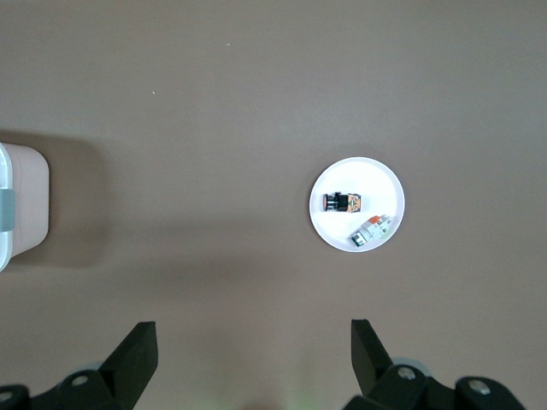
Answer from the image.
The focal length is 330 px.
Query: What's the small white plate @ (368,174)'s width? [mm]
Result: 185
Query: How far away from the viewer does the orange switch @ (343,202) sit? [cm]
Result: 62.8
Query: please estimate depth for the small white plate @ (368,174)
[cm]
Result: 64.1
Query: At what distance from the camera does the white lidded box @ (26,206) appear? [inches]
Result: 22.0
